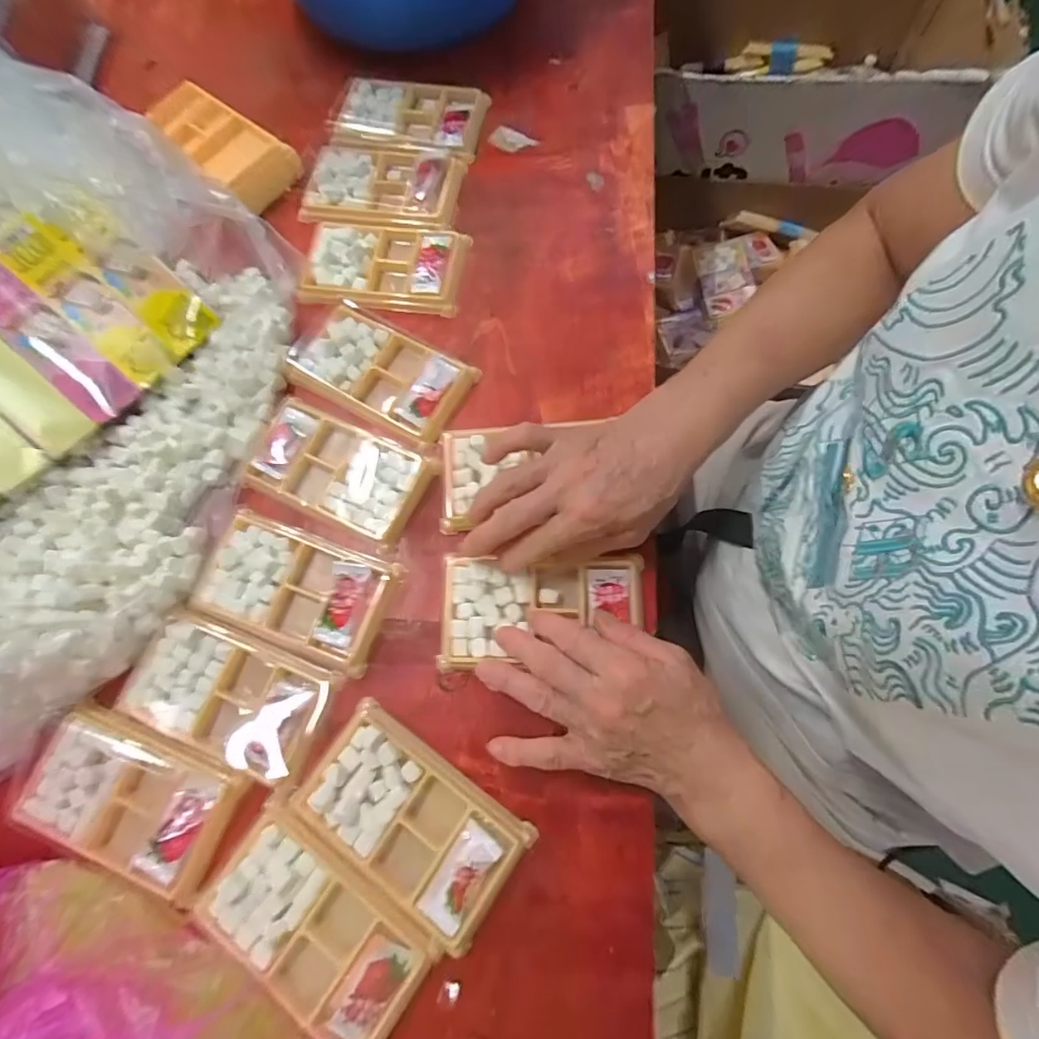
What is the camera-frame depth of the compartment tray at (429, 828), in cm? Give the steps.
Edges: (323, 755), (497, 894)
Actual size parallel to the image plane ≈ 13.8 cm
Size in pixels = √((497 - 323)² + (894 - 755)²) = 223 px
Focal length ≈ 530 px
Distance = focal length · actual size / size in pixels = 530 · 13.8 / 223 = 32.8 cm
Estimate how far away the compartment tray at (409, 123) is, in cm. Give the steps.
Edges: (338, 104), (482, 126)
Actual size parallel to the image plane ≈ 13.6 cm
Size in pixels = √((482 - 338)² + (126 - 104)²) = 146 px
Distance = focal length · actual size / size in pixels = 530 · 13.6 / 146 = 49.4 cm
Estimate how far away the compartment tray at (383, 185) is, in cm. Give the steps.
Edges: (307, 182), (459, 193)
Actual size parallel to the image plane ≈ 13.5 cm
Size in pixels = √((459 - 307)² + (193 - 182)²) = 152 px
Distance = focal length · actual size / size in pixels = 530 · 13.5 / 152 = 47.1 cm
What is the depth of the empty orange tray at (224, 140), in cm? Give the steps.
Edges: (164, 95), (288, 191)
Actual size parallel to the image plane ≈ 14.3 cm
Size in pixels = √((288 - 164)² + (191 - 95)²) = 157 px
Distance = focal length · actual size / size in pixels = 530 · 14.3 / 157 = 48.3 cm
